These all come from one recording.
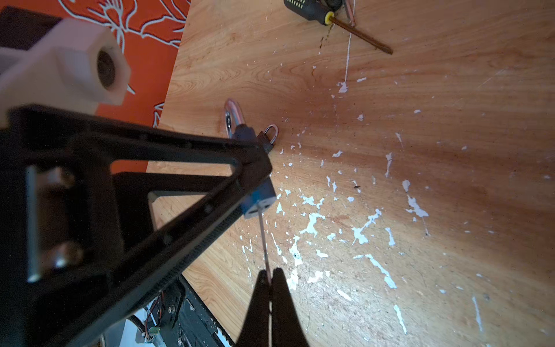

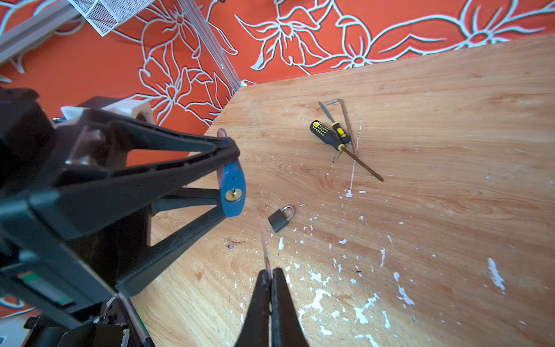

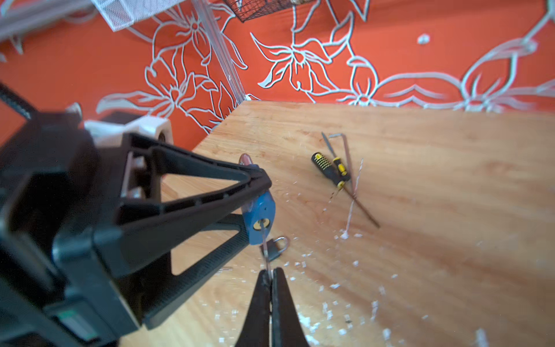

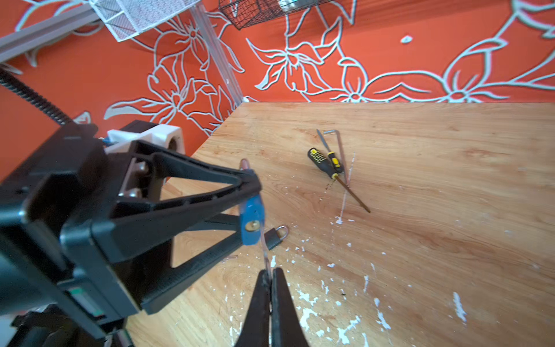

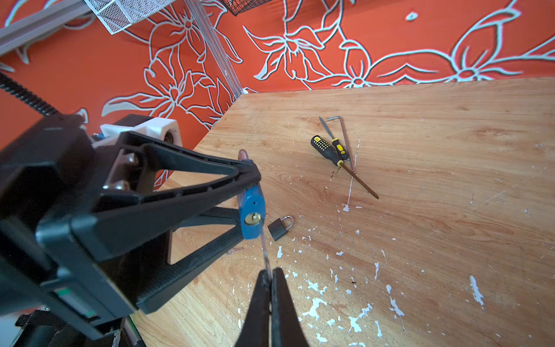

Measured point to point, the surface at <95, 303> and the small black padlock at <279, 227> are 297 mm apart.
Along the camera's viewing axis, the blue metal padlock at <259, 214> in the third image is 115 mm out.
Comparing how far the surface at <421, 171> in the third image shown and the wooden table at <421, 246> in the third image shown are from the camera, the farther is the surface at <421, 171> in the third image shown.
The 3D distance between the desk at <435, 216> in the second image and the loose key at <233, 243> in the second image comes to 328 mm.
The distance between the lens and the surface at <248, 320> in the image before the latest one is 65 mm.
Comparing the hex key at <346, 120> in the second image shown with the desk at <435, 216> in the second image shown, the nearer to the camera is the desk.
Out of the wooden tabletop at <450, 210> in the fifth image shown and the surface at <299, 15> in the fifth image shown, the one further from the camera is the surface at <299, 15> in the fifth image shown.
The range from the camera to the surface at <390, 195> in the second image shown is 299 mm.
